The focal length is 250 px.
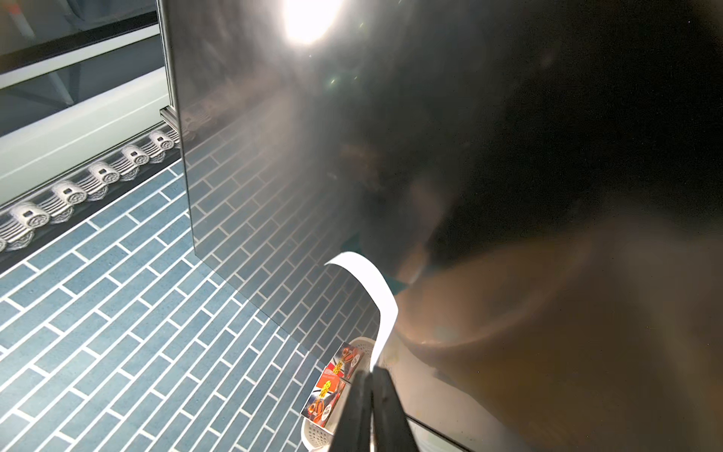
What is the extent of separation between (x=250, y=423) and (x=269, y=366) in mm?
132

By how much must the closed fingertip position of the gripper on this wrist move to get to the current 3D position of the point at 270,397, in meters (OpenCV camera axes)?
(-0.267, 0.386, 0.625)

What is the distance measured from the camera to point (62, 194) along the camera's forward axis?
59.4 centimetres

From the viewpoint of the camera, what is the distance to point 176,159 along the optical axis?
29.08 inches

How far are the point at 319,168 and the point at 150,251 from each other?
791mm

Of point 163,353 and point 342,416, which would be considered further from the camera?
point 163,353

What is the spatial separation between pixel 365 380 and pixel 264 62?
0.093 m

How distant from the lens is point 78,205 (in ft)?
1.983

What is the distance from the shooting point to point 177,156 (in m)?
0.743

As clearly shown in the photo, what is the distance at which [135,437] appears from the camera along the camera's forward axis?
56.4 centimetres

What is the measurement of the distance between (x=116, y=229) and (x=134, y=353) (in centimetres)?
28.3

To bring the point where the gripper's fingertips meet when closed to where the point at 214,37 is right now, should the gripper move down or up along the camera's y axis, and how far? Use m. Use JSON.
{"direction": "up", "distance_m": 0.097}

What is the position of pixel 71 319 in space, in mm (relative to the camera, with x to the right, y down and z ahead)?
(-641, 177, 554)

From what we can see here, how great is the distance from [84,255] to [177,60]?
2.583 ft

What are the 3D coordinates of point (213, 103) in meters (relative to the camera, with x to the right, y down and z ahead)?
(-0.050, -0.040, 0.084)

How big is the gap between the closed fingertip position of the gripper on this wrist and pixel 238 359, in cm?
75.0

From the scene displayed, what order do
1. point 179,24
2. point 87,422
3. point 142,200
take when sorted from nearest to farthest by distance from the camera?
point 179,24
point 87,422
point 142,200

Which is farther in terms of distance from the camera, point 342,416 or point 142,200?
point 142,200

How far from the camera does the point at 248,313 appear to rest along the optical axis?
2.424 feet

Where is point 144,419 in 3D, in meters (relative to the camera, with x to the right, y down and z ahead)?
(-0.502, 0.399, 0.579)

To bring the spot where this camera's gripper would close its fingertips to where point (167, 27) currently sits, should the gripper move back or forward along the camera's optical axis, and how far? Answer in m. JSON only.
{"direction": "back", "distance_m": 0.025}

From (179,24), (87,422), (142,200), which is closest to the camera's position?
(179,24)

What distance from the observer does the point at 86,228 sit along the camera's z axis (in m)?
0.600

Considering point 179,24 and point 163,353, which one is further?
point 163,353

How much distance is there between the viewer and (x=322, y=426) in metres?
0.591

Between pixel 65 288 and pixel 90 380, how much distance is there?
0.196 metres

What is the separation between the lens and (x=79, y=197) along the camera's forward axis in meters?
0.609
